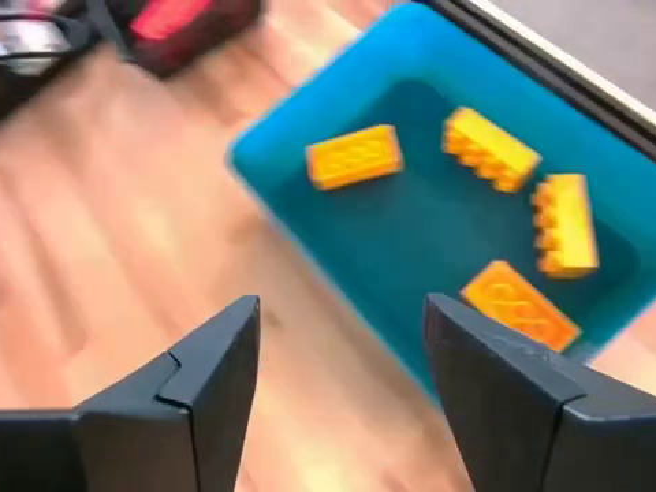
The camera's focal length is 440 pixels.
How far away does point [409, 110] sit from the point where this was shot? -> 374 mm
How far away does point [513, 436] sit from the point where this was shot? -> 71 mm
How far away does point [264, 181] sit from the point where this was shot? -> 362 mm
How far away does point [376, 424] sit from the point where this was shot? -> 306 mm
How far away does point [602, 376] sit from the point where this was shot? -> 68 mm
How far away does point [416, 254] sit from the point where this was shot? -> 337 mm
